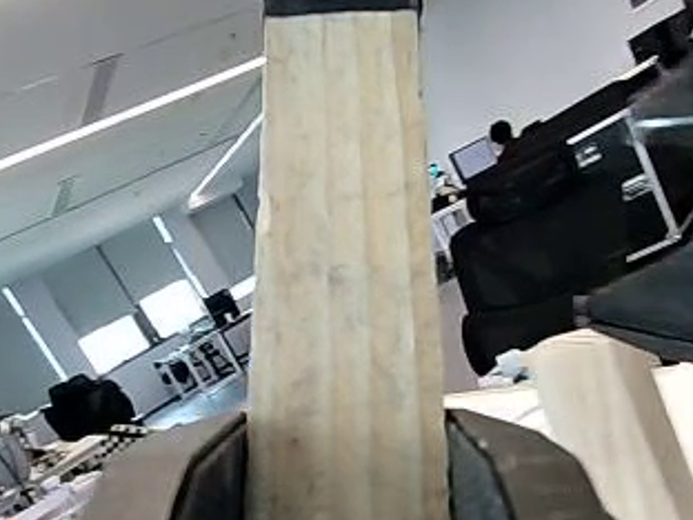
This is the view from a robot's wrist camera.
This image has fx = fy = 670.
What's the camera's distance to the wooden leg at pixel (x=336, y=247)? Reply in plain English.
In this image, the depth of the wooden leg at pixel (x=336, y=247) is roughly 3.9 in.
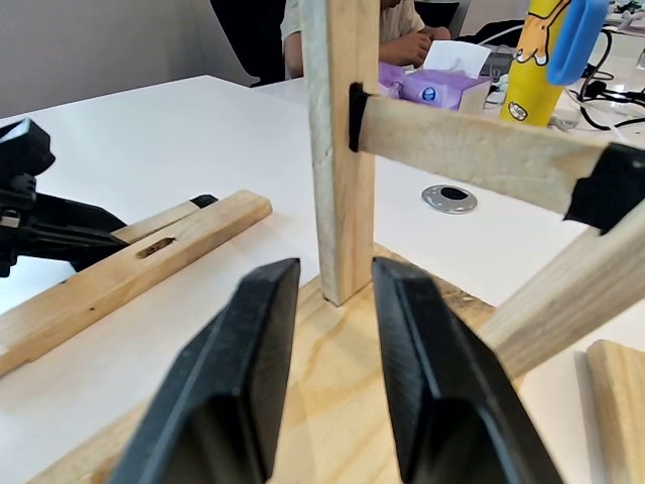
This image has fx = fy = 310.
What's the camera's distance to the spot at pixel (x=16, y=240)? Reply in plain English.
In this image, the depth of the spot at pixel (x=16, y=240) is roughly 8.1 in.
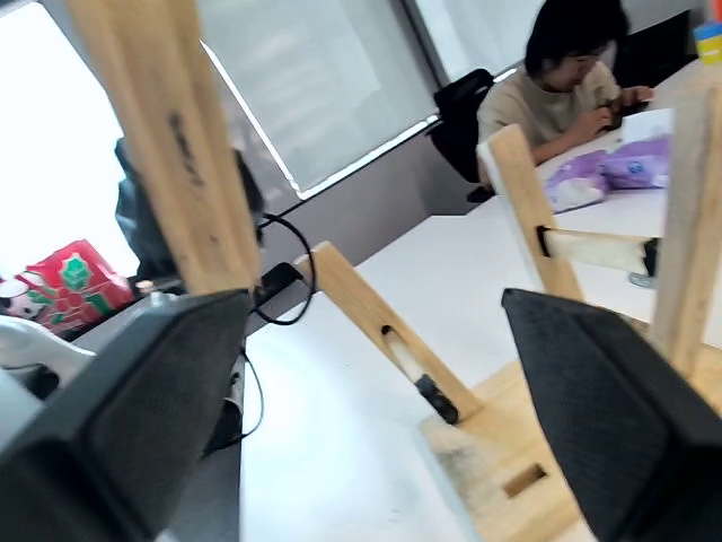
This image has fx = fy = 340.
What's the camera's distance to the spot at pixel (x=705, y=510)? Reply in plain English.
In this image, the depth of the spot at pixel (x=705, y=510) is roughly 1.8 in.
